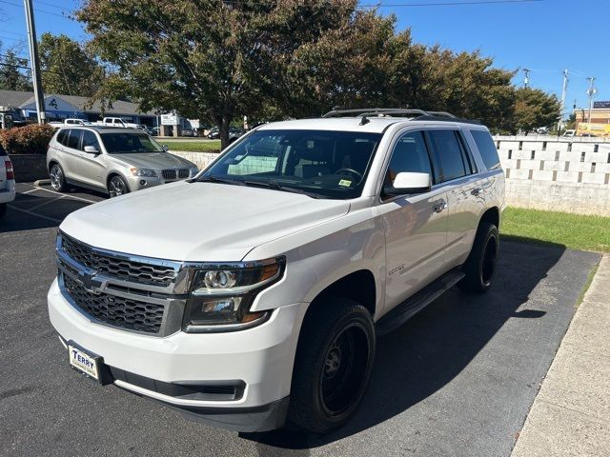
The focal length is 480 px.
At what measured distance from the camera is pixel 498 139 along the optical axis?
40.3 ft

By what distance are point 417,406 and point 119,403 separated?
2048 mm

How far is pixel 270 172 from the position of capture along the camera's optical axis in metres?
3.96

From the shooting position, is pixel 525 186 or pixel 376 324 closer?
pixel 376 324

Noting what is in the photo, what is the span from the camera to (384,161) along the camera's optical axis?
3520 millimetres

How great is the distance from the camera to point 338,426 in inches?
117

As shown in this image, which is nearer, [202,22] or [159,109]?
[202,22]

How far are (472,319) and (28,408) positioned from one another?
3.97 m

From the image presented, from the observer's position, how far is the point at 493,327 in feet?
15.6

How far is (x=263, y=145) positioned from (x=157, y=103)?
39.1 ft

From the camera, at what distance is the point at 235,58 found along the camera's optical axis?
12.9 meters

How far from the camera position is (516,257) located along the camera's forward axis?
7.39m

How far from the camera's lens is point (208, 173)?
4223 mm

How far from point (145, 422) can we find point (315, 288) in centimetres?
148

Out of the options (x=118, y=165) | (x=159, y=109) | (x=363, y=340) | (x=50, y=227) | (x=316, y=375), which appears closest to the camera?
(x=316, y=375)

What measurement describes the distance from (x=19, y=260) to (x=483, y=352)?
19.1 ft

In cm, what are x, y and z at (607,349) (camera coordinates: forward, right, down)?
(421, 266, 107)

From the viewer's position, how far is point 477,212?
5.13m

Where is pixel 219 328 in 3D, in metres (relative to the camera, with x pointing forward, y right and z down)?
(2.36, -0.42, 0.50)

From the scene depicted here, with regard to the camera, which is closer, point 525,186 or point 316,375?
point 316,375

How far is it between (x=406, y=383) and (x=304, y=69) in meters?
11.0

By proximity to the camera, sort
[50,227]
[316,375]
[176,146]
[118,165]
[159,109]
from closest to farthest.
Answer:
[316,375], [50,227], [118,165], [159,109], [176,146]

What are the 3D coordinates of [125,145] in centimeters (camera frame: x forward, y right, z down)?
(1112, -417, -194)
